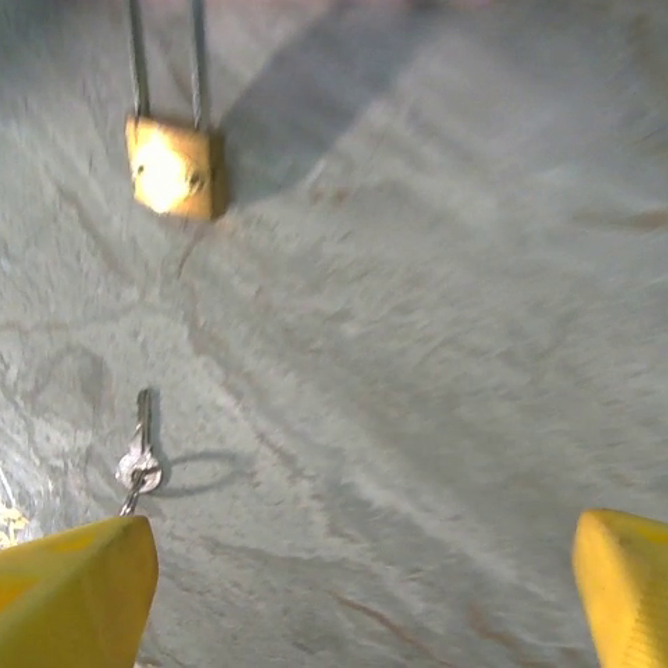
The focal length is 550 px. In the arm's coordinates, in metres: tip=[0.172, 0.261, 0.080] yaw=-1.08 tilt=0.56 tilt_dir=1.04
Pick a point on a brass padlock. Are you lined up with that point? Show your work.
Brass padlock: at (177, 159)
Spot straight below the gripper: (433, 464)
Offset right in the image ~ -0.067 m
Offset up in the image ~ 0.088 m
Image right, in the arm's axes = (cos(yaw), sin(yaw)) = (cos(-1.08), sin(-1.08)) = (0.471, -0.882)
Image up, in the arm's axes = (-sin(yaw), cos(yaw)) = (0.882, 0.471)
Move = offset right * image right + offset up * image up = -0.067 * (0.471, -0.882) + 0.088 * (0.882, 0.471) = (0.046, 0.101) m
Target = tip + move = (0.172, 0.261) + (0.046, 0.101) = (0.218, 0.362) m
Distance to move = sqrt(0.046**2 + 0.101**2) = 0.111 m
Lined up (within 0.02 m)? 0.111 >= 0.02, so no
